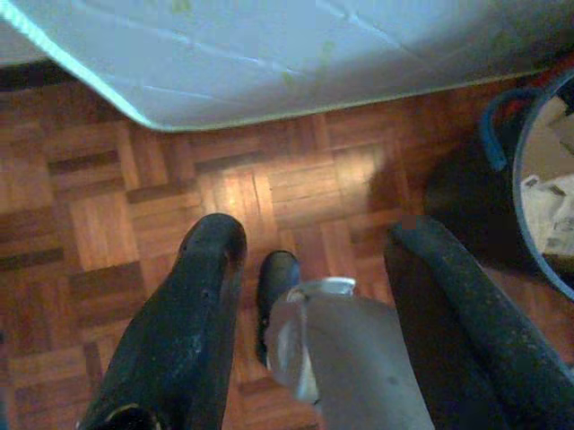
spatial distance the parquet floor at (108, 206) to pixel (547, 15): 0.68 m
camera depth of the parquet floor at (108, 206): 0.62 m
larger camera distance pixel (154, 18) or pixel (82, 288): pixel (82, 288)
